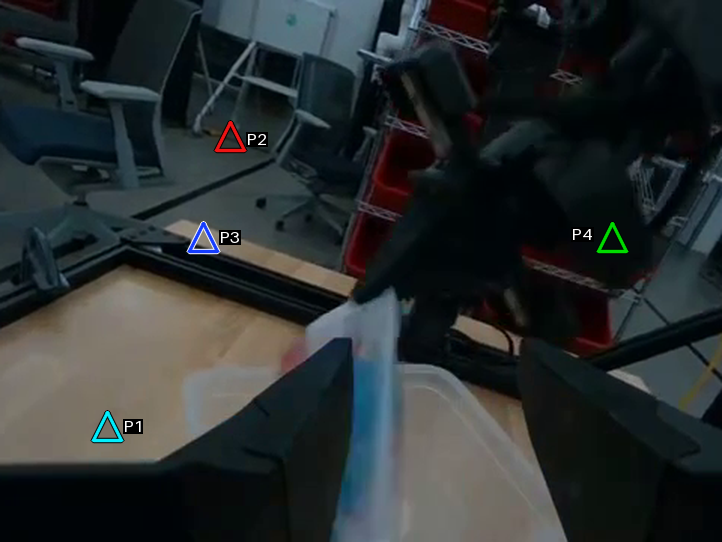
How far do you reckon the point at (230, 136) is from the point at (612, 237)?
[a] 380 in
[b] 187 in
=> b
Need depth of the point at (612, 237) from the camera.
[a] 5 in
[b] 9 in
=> b
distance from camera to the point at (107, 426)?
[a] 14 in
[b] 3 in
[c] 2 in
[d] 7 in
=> a
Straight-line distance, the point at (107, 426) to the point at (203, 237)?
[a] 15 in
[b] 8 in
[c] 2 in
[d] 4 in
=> a
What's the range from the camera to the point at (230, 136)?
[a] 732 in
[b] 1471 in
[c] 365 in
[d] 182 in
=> d
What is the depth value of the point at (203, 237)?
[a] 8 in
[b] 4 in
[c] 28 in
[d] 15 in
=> c
